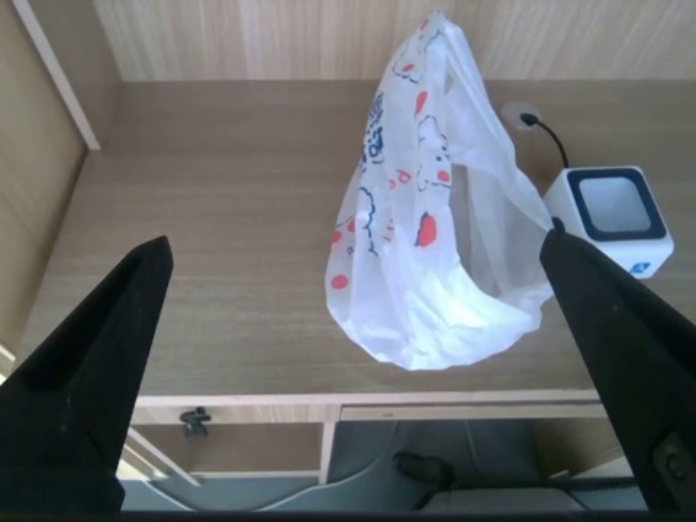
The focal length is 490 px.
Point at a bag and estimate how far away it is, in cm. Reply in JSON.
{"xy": [437, 283], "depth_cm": 38.1}
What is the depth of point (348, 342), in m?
0.47
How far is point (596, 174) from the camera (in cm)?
51.5
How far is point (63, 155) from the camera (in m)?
0.57
